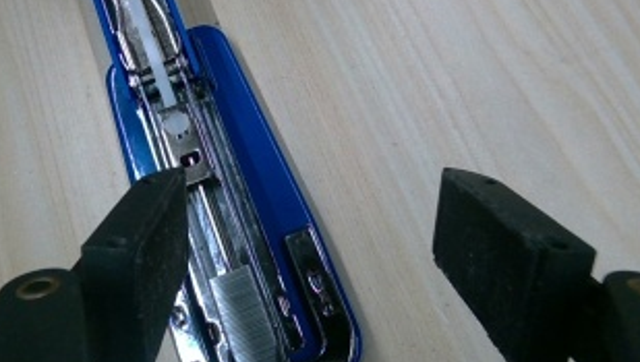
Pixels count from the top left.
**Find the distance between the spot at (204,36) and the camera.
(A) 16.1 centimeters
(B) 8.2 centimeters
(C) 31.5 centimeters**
A

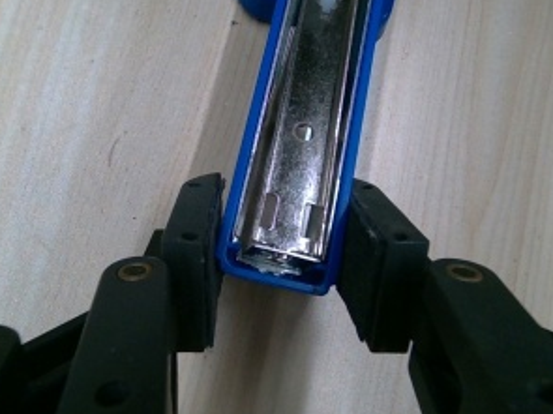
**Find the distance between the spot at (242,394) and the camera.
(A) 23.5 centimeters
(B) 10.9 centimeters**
B

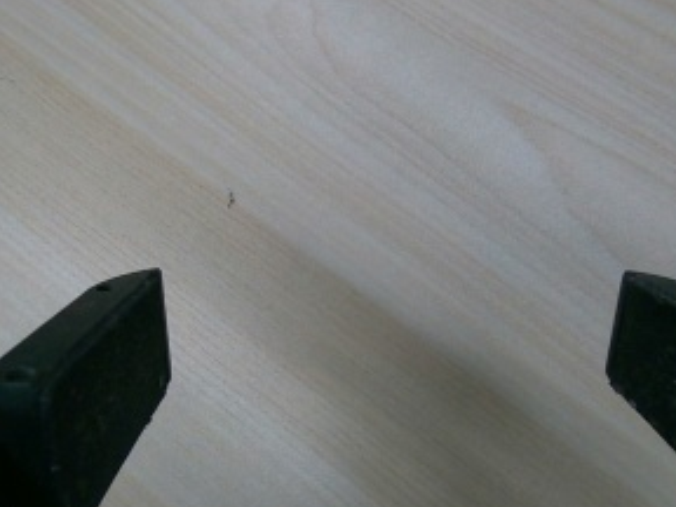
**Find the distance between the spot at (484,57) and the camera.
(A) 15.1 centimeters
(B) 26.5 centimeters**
A

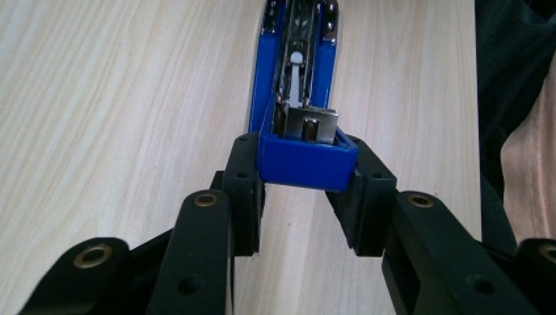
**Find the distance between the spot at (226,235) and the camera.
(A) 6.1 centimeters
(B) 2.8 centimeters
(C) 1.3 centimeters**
A

